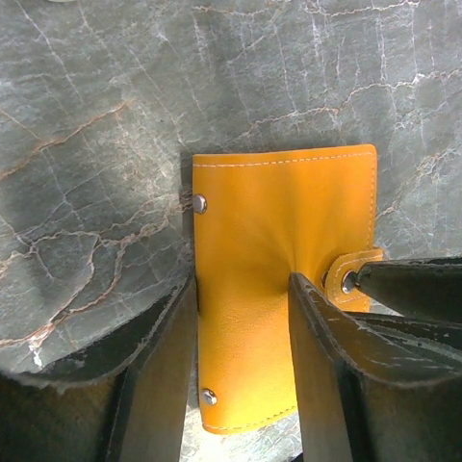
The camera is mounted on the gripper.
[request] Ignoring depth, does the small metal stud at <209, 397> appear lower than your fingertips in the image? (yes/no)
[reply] Yes
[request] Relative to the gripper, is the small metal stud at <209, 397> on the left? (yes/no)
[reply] Yes
